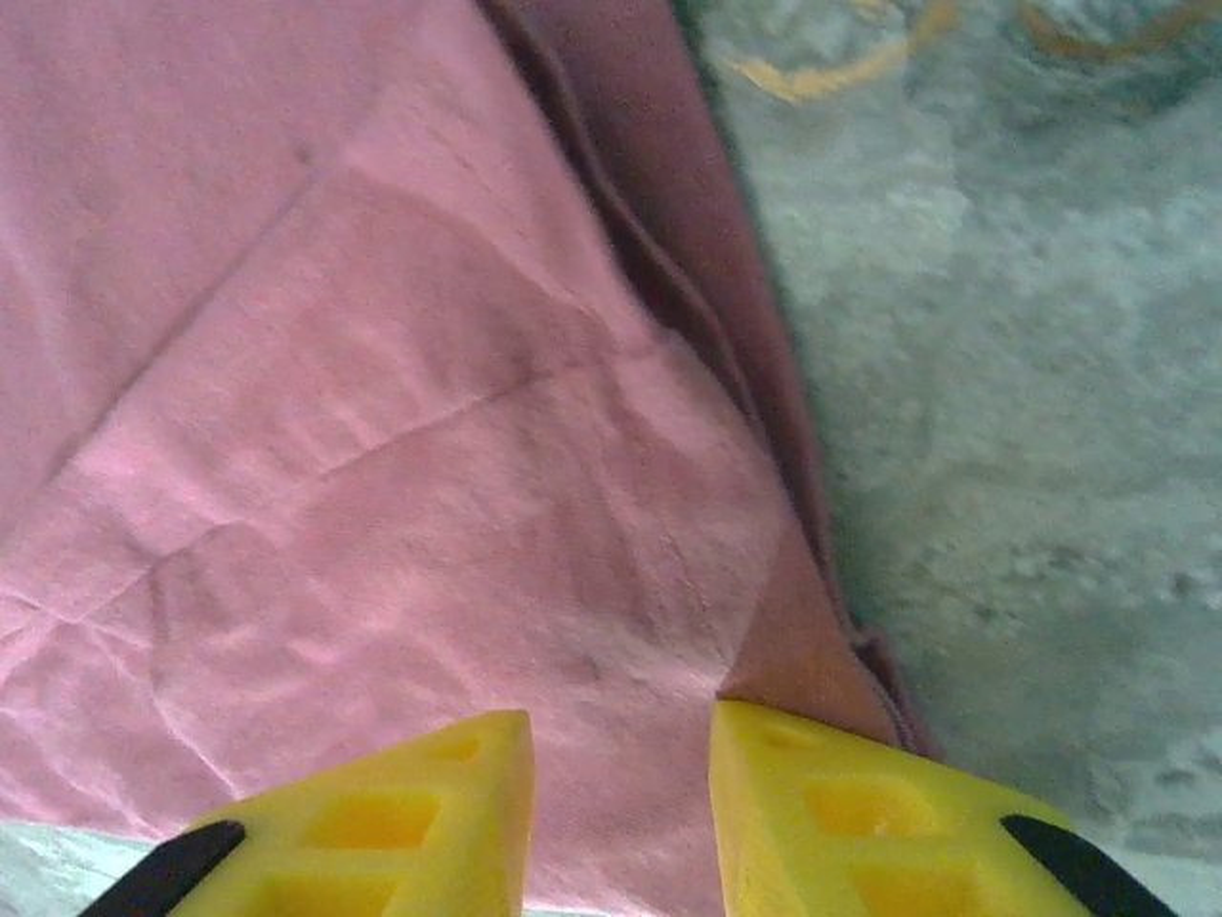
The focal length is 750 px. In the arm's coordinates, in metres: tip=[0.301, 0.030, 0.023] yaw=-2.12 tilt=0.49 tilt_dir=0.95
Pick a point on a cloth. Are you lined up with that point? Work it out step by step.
Cloth: at (388, 447)
Where the gripper would land: (640, 715)
Error right in the picture ≈ -0.037 m
Error up in the picture ≈ 0.031 m
Picture right, in the arm's axes = (cos(yaw), sin(yaw)) = (cos(-2.12), sin(-2.12)) = (-0.522, -0.853)
Picture up, in the arm's axes = (-sin(yaw), cos(yaw)) = (0.853, -0.522)
Move = error right × picture right + error up × picture up = -0.037 × (-0.522, -0.853) + 0.031 × (0.853, -0.522) = (0.046, 0.015) m
New position = tip + move = (0.301, 0.030) + (0.046, 0.015) = (0.347, 0.045) m
Length of the move = √(0.046² + 0.015²) = 0.048 m
Lined up (within 0.02 m)? 0.048 ≥ 0.02, so no
